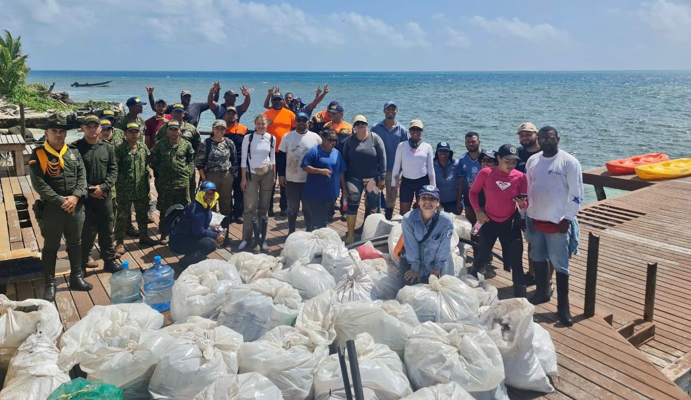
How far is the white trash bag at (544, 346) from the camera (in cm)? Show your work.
Edge pixels: (536, 322), (552, 376)
Actual size ≈ 40.1 cm
Size in pixels = √((552 - 536)² + (376 - 322)²) = 56 px
Focal length ≈ 480 px
Depth = focal length · actual size / size in pixels = 480 · 40.1 / 56 = 343.7 cm
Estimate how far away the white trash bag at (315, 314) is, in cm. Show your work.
Edge pixels: (327, 291), (327, 345)
Actual size ≈ 38.0 cm
Size in pixels = 345 - 291 = 54 px
Depth = focal length · actual size / size in pixels = 480 · 38.0 / 54 = 337.8 cm
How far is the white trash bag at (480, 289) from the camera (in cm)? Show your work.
Edge pixels: (467, 274), (489, 306)
Actual size ≈ 34.0 cm
Size in pixels = √((489 - 467)² + (306 - 274)²) = 39 px
Depth = focal length · actual size / size in pixels = 480 · 34.0 / 39 = 418.5 cm
